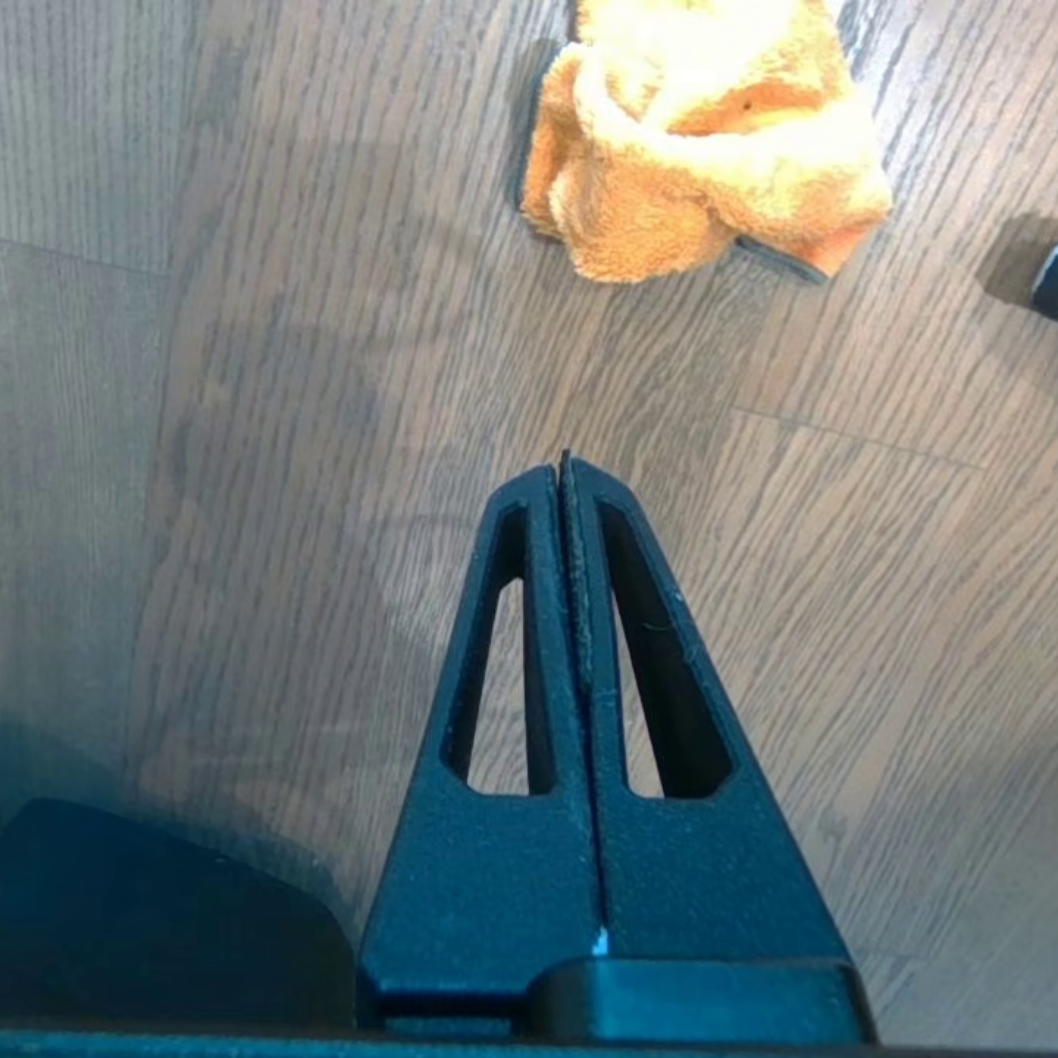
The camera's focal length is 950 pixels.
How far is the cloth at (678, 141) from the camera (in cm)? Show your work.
Physical size ≈ 12.6 cm
Opposite edges: (531, 141), (877, 141)
Size in the image = 877 - 531 = 346 px
Distance = focal length * physical size / size in the image = 950 * 12.6 / 346 = 34.6 cm
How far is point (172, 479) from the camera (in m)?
0.454
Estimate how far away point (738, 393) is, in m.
0.420
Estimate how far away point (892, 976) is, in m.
0.575
